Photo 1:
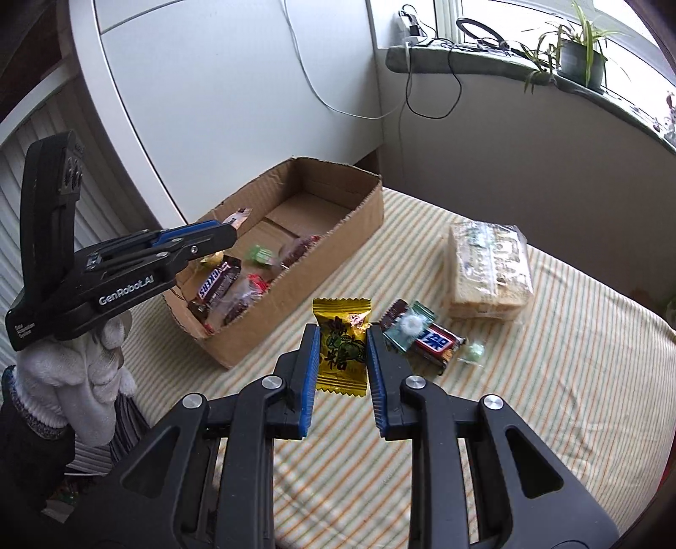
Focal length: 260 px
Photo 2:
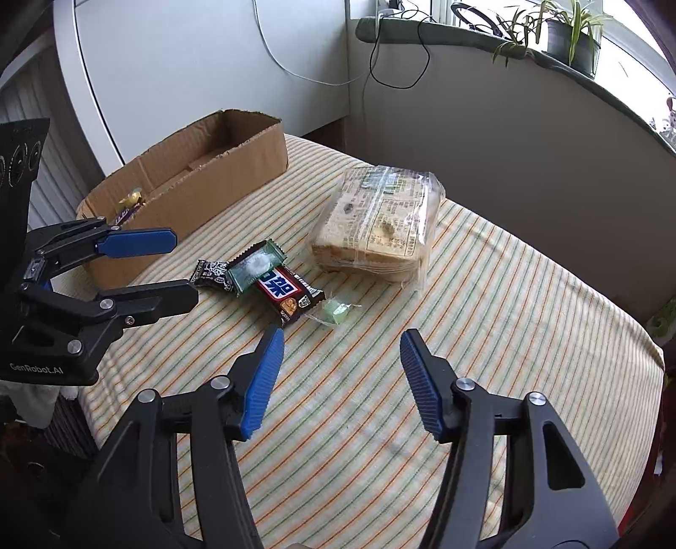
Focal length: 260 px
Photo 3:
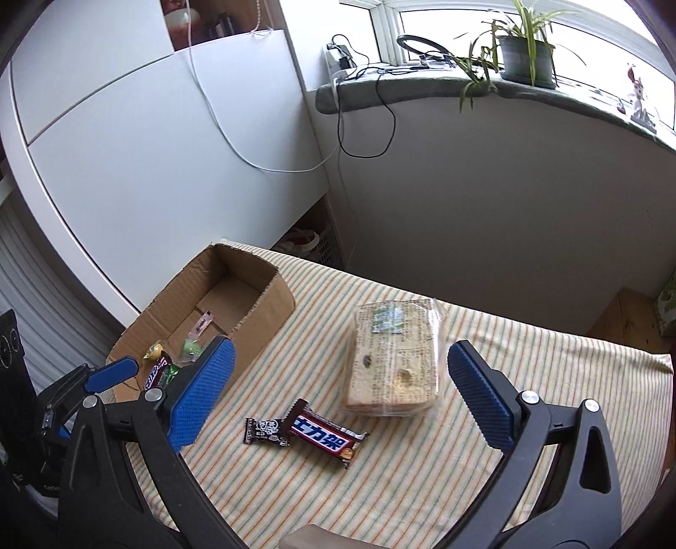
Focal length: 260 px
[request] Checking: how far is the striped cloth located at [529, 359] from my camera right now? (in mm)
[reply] About 200 mm
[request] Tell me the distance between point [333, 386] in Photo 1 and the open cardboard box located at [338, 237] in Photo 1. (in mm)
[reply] About 161 mm
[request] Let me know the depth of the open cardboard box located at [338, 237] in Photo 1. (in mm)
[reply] About 250 mm
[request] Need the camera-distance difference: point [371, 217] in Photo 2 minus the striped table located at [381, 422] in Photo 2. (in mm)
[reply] About 45 mm
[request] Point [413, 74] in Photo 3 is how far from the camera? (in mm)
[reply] About 501 mm
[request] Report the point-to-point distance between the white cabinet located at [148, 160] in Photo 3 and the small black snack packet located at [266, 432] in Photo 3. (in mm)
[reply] About 445 mm
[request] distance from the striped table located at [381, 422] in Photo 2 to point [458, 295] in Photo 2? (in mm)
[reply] About 109 mm
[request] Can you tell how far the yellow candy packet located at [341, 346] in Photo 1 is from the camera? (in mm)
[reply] About 116 mm
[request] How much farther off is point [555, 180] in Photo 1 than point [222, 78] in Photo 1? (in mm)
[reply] About 132 mm
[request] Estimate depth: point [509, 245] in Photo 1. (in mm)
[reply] About 222 mm
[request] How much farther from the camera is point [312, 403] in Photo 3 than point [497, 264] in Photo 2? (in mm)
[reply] 32 mm
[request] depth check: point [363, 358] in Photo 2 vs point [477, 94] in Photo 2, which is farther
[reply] Point [477, 94] in Photo 2
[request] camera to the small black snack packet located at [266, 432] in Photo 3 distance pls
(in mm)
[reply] About 207 mm
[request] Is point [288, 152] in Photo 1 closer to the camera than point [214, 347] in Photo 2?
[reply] No
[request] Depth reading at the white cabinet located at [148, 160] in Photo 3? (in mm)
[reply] About 330 mm
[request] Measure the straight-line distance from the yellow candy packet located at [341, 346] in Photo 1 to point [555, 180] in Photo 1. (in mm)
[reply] About 670 mm
